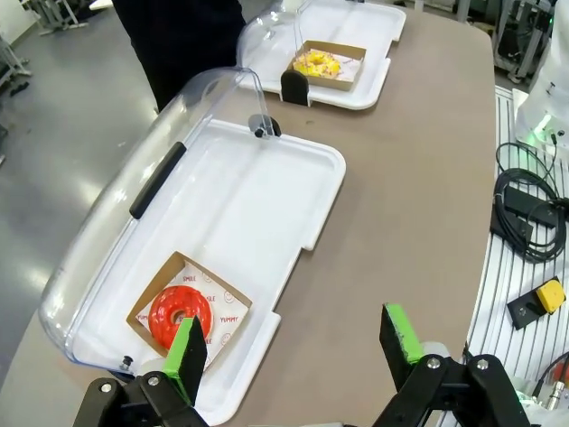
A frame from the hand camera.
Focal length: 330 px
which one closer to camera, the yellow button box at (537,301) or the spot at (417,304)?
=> spot at (417,304)
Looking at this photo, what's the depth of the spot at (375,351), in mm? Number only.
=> 395
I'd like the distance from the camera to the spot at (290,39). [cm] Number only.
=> 74.0
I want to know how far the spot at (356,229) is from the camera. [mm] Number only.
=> 483
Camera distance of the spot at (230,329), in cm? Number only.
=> 41.9
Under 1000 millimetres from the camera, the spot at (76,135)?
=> nope
